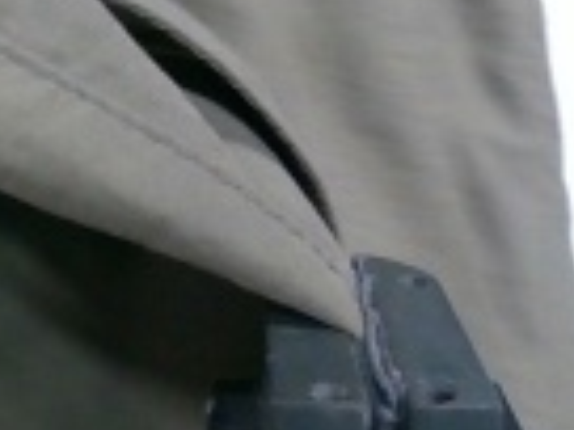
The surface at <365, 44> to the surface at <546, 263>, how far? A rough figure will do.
69mm
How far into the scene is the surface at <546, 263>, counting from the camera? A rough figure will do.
214mm
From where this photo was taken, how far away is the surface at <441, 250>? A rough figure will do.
208mm
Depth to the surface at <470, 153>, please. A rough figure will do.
223mm
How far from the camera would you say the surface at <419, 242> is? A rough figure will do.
207mm
